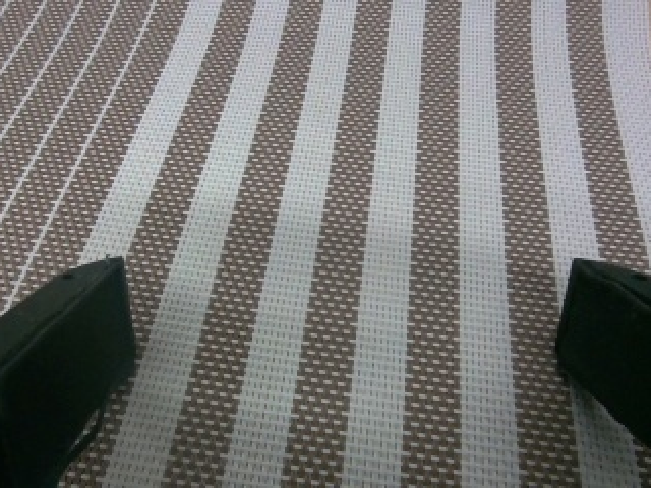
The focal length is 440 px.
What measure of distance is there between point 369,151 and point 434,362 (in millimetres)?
60

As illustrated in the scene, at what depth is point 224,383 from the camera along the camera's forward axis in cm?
9.4

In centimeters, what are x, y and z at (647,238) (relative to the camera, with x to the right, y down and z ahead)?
(8.2, -0.1, 11.6)

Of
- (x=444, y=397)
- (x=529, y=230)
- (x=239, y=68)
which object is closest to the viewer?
(x=444, y=397)

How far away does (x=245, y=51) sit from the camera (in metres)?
0.142

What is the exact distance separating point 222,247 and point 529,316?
0.075 metres

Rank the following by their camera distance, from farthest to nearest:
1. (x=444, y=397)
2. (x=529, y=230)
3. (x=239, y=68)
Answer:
(x=239, y=68), (x=529, y=230), (x=444, y=397)

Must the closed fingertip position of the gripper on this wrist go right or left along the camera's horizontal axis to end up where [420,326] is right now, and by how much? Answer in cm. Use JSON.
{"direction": "right", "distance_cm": 1.8}

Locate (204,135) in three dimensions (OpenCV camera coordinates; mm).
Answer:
(-35, -31, 125)

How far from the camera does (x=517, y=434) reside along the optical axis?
92mm

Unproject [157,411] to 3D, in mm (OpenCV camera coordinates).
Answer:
(-35, 35, 91)

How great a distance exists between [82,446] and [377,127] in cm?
10.7

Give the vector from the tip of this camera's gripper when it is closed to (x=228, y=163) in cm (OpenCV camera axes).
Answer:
(-3.0, -3.1, 0.8)

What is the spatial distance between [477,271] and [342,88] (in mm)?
68

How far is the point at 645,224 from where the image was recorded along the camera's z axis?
0.118 m

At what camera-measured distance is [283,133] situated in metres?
0.127

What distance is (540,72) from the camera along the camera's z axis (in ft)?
0.468

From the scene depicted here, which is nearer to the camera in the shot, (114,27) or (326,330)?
(326,330)

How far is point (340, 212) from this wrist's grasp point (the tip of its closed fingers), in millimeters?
17

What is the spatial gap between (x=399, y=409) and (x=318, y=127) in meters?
0.079

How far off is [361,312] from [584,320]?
4.4 centimetres

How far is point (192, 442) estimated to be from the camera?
0.290 ft

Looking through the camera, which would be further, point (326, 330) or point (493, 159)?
point (493, 159)

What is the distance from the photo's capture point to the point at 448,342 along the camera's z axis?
0.101 meters

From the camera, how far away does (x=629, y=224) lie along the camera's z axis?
118 mm

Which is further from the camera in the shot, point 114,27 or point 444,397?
point 114,27

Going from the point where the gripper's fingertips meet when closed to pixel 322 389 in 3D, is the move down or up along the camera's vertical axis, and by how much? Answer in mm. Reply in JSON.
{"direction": "down", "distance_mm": 23}
